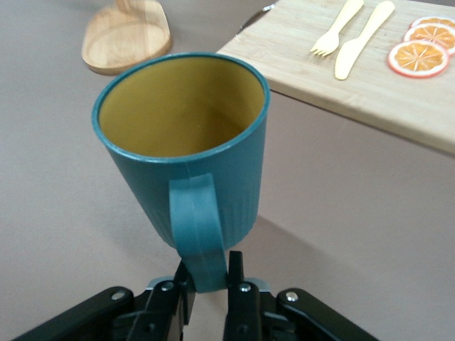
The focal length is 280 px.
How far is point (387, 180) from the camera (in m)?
0.242
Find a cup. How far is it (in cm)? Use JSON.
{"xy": [179, 121], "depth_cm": 17.0}
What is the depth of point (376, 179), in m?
0.244
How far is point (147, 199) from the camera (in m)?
0.125
